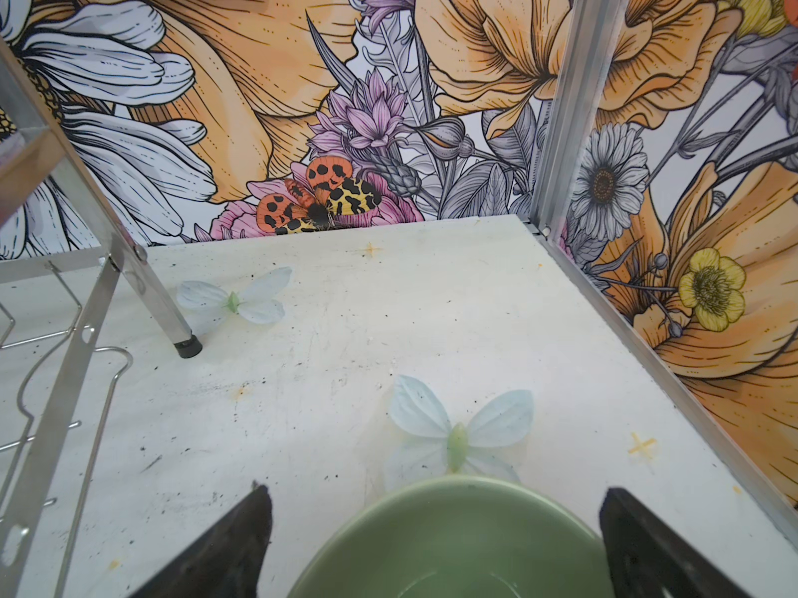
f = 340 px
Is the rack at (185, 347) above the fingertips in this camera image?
Yes.
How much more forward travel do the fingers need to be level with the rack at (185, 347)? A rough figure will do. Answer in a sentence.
Measured along the approach axis, the fingertips are short of the rack at (185, 347) by 16 cm.
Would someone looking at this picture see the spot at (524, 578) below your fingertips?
Yes.
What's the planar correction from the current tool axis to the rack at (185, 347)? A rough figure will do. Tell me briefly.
Shift 19 cm left and 5 cm down.
